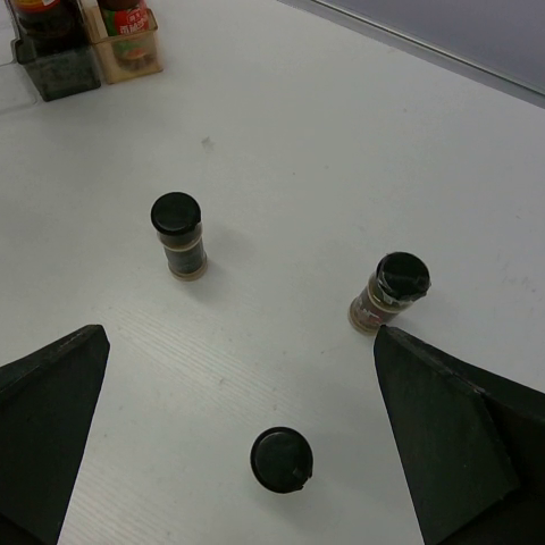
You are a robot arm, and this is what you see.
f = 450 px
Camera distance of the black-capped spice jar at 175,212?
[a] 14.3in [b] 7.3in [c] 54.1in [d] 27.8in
[a]
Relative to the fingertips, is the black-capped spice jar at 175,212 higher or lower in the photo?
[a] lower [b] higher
[b]
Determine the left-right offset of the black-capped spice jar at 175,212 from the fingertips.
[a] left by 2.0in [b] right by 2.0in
[a]
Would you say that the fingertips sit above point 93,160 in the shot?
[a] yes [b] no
[b]
